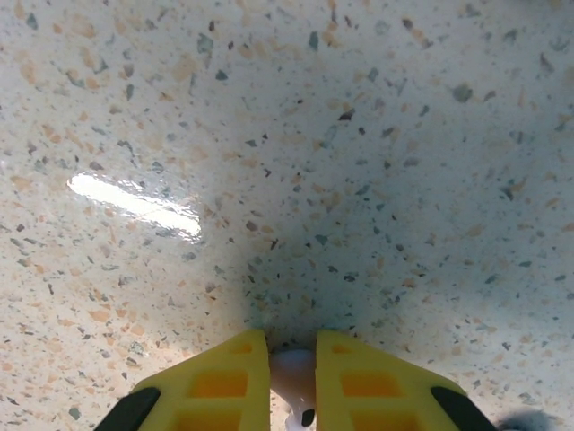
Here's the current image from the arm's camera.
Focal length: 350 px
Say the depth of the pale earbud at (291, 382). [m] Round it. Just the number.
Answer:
0.09
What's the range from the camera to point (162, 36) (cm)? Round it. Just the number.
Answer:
7
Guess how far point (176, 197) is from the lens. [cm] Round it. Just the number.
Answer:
8
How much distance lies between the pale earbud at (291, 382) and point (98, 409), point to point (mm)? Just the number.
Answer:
64
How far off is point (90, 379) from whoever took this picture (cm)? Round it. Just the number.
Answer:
10
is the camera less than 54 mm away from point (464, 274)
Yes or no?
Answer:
no
